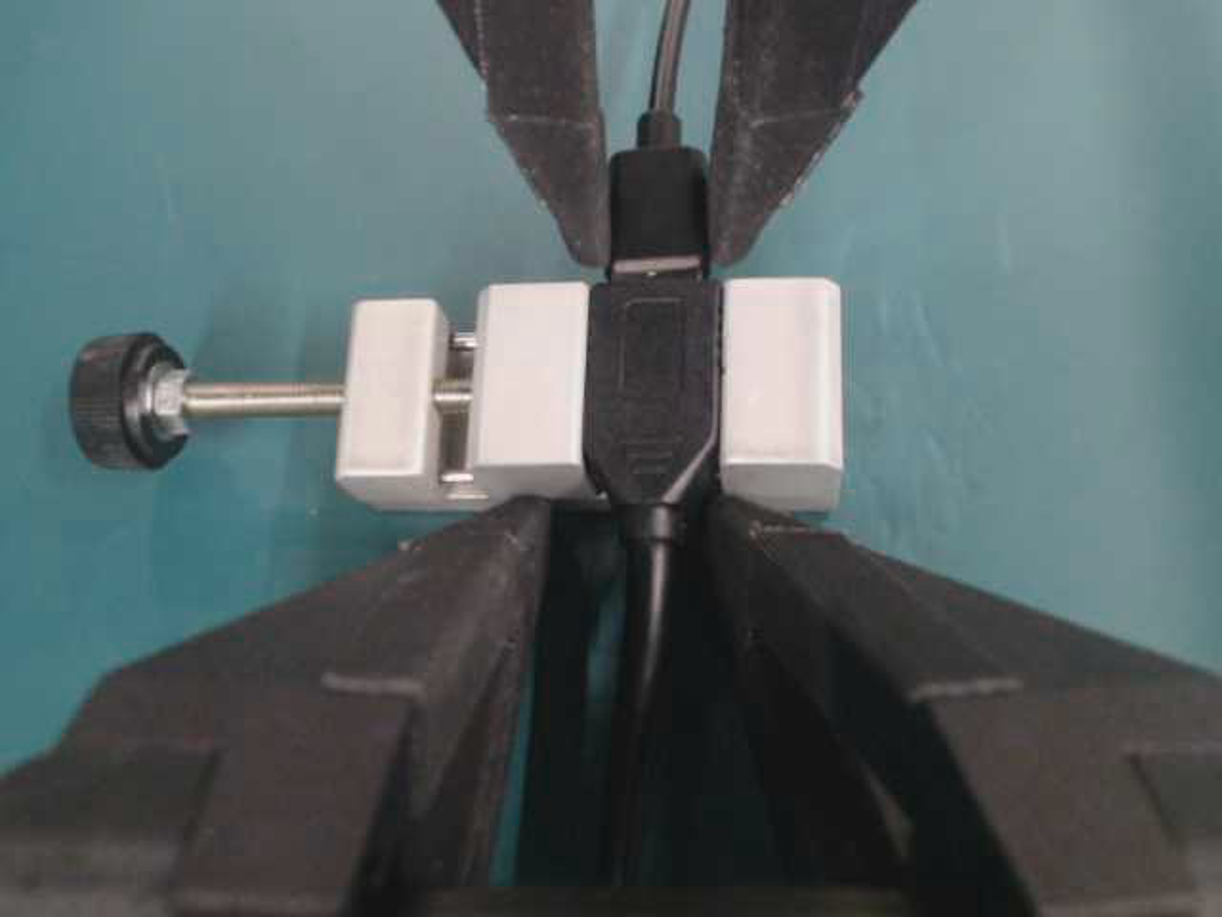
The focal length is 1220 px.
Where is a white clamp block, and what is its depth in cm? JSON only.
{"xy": [527, 383], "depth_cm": 13.5}
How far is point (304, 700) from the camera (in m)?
0.078
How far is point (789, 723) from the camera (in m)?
0.118
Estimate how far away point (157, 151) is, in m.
0.188
